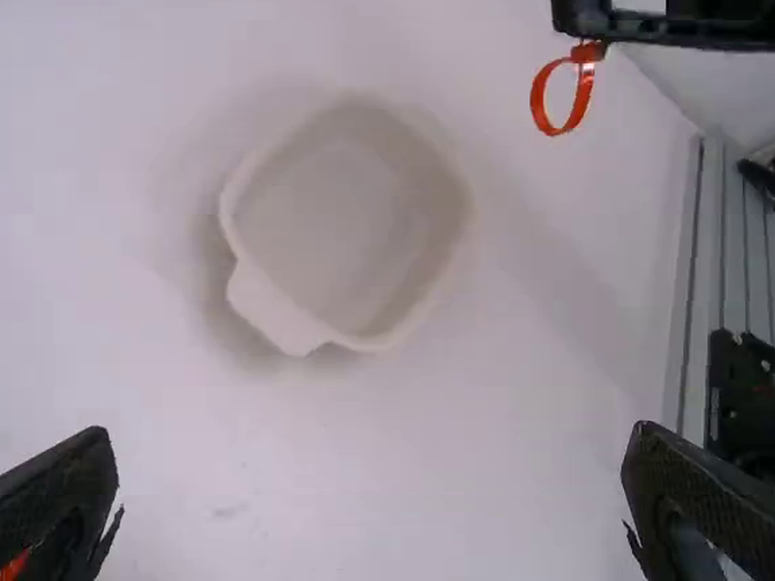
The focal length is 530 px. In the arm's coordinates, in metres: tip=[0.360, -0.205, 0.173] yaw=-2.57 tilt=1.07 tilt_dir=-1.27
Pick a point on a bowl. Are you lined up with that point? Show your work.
Bowl: pixel (345, 223)
Where the gripper would land if lowered straight down: (187, 535)
Error right in the picture ≈ 0.075 m
Error up in the picture ≈ 0.203 m
Picture right, in the arm's axes = (cos(yaw), sin(yaw)) = (cos(-2.57), sin(-2.57)) = (-0.841, -0.541)
Picture up, in the arm's axes = (-sin(yaw), cos(yaw)) = (0.541, -0.841)
Move = error right × picture right + error up × picture up = 0.075 × (-0.841, -0.541) + 0.203 × (0.541, -0.841) = (0.047, -0.211) m
Goal = tip + move = (0.360, -0.205) + (0.047, -0.211) = (0.407, -0.416) m
Length of the move = √(0.047² + (-0.211)²) = 0.216 m
Lined up (within 0.02 m)? 0.216 ≥ 0.02, so no
